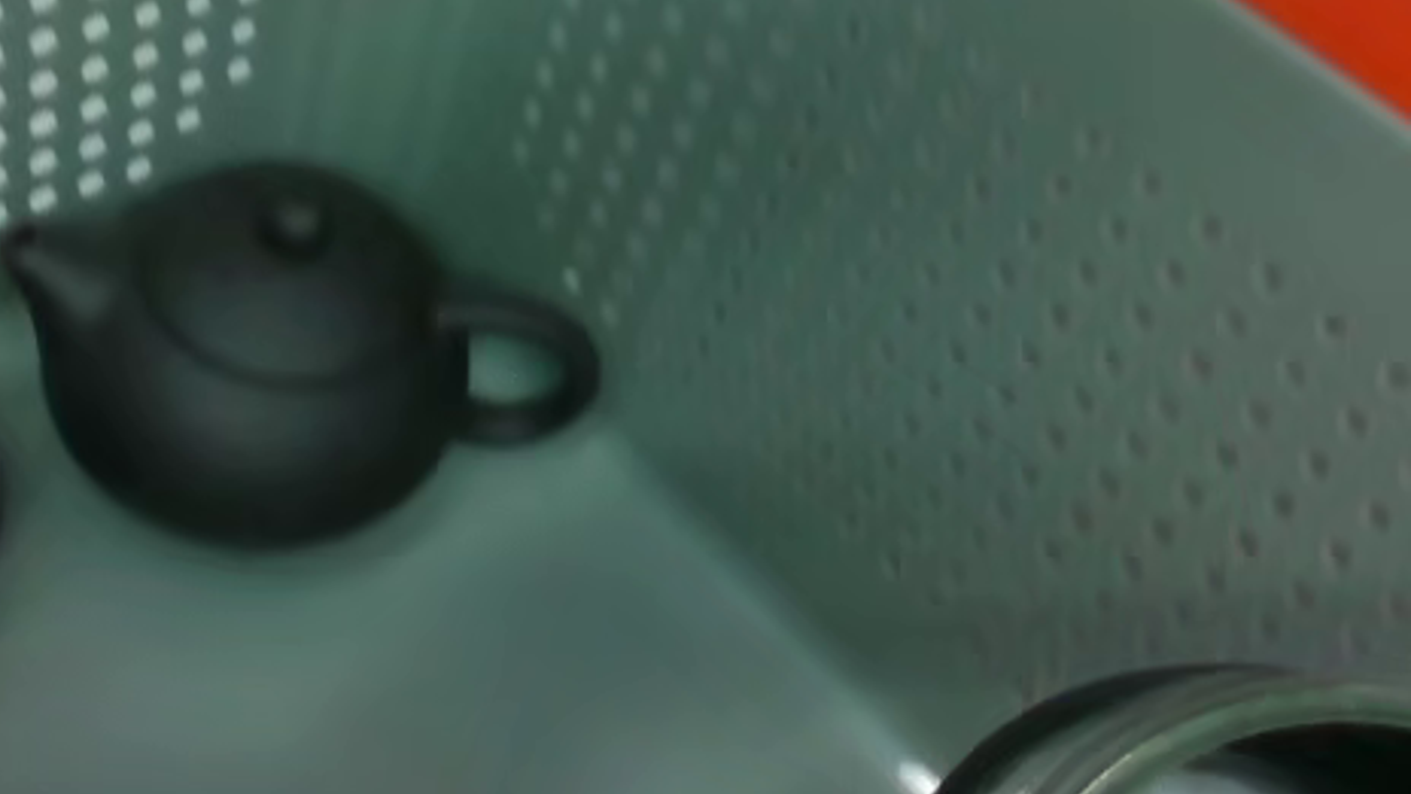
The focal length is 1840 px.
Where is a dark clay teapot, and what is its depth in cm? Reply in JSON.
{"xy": [250, 339], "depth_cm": 32.8}
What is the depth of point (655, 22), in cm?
33.1
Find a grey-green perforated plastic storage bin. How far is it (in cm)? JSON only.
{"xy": [980, 254], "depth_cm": 29.5}
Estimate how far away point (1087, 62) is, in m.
0.267
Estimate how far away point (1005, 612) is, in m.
0.318
